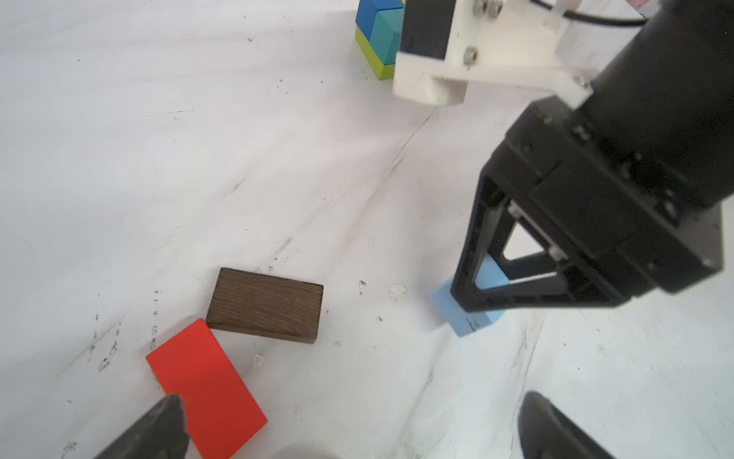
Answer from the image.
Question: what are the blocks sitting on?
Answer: a whitish surface with some dark marks and scuffs.

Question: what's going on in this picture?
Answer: a black robot gripper is holding a light blue block over a pale surface, with a red block and a dark brown block nearby and a few more coloured blocks at the top.

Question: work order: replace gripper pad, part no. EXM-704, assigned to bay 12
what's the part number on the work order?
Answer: EXM-704

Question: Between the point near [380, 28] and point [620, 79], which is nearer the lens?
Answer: point [620, 79]

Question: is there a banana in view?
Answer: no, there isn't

